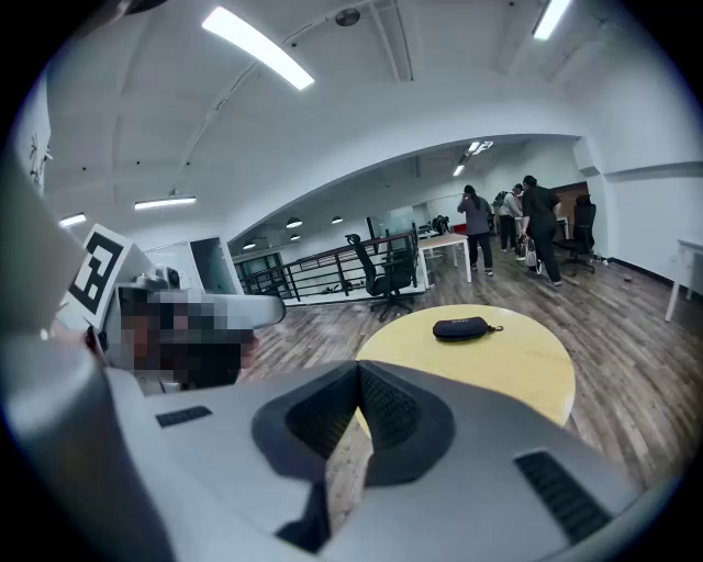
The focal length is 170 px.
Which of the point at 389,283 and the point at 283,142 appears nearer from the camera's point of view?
the point at 389,283

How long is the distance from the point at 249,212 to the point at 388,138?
328.6 centimetres

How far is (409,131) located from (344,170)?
1149 mm

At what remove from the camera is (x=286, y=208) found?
307.6cm

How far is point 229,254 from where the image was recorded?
156.22 inches

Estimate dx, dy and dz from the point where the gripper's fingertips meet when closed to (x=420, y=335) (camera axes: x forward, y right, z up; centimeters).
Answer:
(41.5, 22.0, -14.1)

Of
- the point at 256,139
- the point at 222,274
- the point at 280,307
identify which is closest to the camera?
the point at 280,307

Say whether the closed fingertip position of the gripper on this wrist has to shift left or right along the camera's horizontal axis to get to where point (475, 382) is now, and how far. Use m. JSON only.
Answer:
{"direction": "right", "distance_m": 0.270}

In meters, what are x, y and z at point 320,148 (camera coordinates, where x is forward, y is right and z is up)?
(2.329, -0.609, 2.153)

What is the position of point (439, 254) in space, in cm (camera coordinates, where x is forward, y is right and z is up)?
(491.1, 263.2, 74.5)

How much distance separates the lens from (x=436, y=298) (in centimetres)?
227.2

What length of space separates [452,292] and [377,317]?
1.185 m

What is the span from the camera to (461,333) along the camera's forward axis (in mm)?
420

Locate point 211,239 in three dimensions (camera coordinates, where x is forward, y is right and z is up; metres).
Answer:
(3.754, -4.105, 1.069)

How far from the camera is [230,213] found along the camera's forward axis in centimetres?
354.4

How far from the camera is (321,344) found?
1.918 metres

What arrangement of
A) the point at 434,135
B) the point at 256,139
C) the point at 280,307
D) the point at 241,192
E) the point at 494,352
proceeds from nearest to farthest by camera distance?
the point at 280,307 < the point at 494,352 < the point at 434,135 < the point at 256,139 < the point at 241,192

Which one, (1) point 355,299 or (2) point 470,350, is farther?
(1) point 355,299

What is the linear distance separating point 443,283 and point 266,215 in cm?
376.8

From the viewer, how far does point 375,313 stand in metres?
2.357

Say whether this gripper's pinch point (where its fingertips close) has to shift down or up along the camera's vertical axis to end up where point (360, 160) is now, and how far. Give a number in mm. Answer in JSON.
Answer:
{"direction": "up", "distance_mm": 1847}

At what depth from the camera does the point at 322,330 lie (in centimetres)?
224.4

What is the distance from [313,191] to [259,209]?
145.9 centimetres

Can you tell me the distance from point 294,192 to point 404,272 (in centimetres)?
244.7

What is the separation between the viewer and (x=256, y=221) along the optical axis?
3353mm

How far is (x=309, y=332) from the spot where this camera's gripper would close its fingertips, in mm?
2406

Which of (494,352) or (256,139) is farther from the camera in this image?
(256,139)
